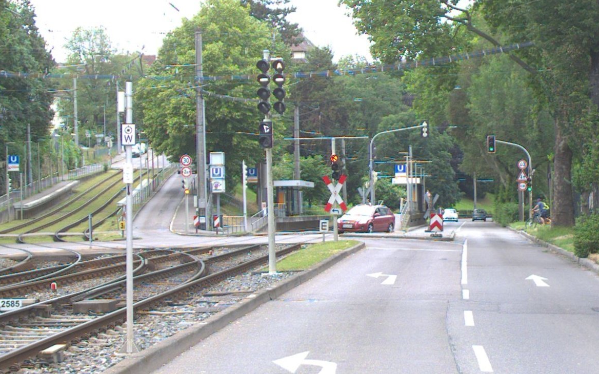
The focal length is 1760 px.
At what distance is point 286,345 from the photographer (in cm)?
1970

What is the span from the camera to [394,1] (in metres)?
68.7

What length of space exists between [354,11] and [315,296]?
1585 inches

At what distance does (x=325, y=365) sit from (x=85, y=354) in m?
2.83

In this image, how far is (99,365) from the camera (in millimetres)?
16854

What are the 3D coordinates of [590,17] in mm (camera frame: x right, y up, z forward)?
(7479, 4349, 45149)

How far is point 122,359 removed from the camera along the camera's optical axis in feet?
56.5

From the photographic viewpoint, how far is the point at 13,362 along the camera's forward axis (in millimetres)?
18551

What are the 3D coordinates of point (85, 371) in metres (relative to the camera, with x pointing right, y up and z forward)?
(-1.99, -1.70, 16.40)

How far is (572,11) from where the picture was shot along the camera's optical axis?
150 feet

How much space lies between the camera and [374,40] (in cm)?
6889

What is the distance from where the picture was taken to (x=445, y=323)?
2383cm

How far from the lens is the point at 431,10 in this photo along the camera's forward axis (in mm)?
65475

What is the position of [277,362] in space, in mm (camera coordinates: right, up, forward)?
(-221, -1749, 17575)
